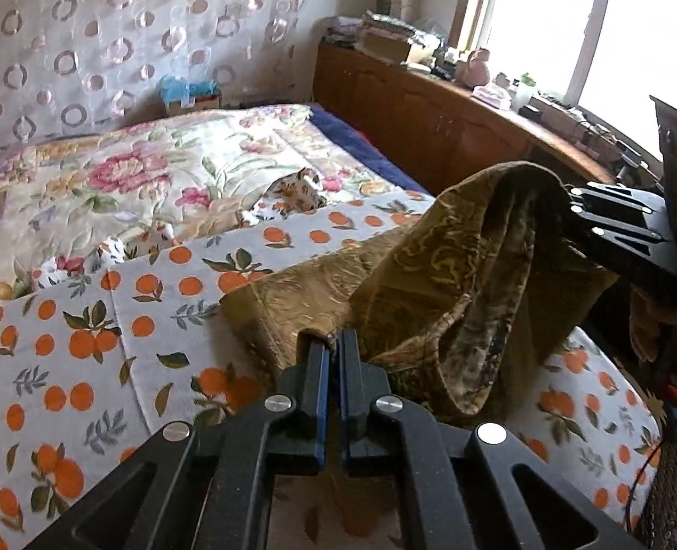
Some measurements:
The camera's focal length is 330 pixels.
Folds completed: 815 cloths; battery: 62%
Length of the straight line joining the spot at pixel (245,90) and the bed at (78,339)? Round it. -> approx 189 cm
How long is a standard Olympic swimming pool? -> An Olympic swimming pool is 50 metres long.
What's the depth of the spot at pixel (446,26) in this frame? Round it. -> Close to 139 cm.
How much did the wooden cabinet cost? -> Can't tell from the photo.
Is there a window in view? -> Yes, at the upper right.
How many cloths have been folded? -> 815 cloths
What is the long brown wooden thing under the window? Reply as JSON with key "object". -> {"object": "cabinet"}
